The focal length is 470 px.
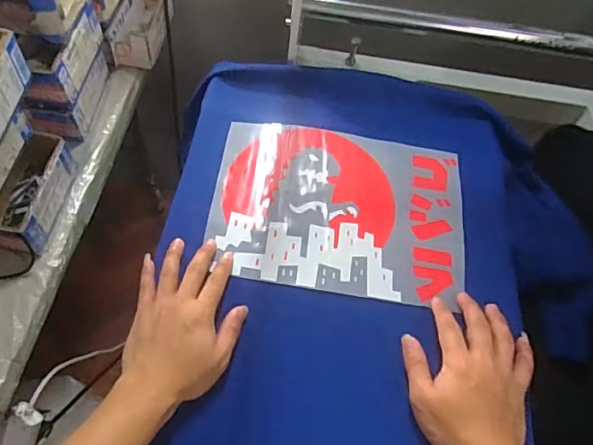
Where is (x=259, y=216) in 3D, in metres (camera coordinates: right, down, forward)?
(-0.045, -0.007, 0.569)

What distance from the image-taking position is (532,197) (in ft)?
2.22

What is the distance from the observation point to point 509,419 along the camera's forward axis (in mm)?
459

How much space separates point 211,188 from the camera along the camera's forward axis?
58.5 cm

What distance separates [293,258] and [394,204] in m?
0.15

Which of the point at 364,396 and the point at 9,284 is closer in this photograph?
the point at 364,396

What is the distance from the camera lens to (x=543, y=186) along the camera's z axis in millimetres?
687

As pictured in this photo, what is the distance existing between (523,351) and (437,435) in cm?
13.4

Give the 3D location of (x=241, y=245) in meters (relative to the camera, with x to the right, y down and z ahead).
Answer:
(-0.065, 0.026, 0.552)

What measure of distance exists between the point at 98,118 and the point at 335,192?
0.44 meters

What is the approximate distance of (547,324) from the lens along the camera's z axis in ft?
1.98

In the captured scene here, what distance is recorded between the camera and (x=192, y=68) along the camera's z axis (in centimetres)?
88.9

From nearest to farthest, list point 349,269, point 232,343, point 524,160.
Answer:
point 232,343
point 349,269
point 524,160

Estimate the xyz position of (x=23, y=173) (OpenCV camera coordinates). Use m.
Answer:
(-0.427, -0.076, 0.705)

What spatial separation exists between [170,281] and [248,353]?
11.1 centimetres

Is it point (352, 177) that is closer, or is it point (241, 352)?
point (241, 352)

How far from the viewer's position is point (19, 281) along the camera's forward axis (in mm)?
638

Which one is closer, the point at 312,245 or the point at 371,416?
the point at 371,416

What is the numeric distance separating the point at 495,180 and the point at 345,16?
32.9cm

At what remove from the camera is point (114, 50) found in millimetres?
790

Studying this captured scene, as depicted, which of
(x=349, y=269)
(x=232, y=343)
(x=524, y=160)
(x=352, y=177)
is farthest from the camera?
(x=524, y=160)

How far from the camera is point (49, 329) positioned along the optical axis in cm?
123.5

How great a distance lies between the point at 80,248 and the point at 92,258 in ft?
0.14
